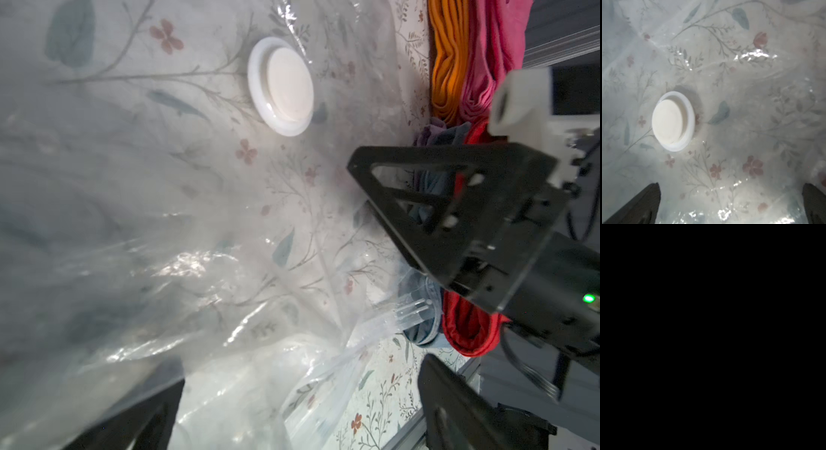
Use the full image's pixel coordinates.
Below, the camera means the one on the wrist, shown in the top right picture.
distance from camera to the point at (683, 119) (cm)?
Approximately 15.2 cm.
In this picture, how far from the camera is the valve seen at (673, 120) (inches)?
Approximately 6.2 in.
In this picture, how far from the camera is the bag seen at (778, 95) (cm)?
Approximately 10.4 cm.
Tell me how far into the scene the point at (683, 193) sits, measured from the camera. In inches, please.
Approximately 6.0 in.
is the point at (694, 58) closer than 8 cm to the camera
Nope.
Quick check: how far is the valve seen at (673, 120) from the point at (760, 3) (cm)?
Approximately 12.9 cm.
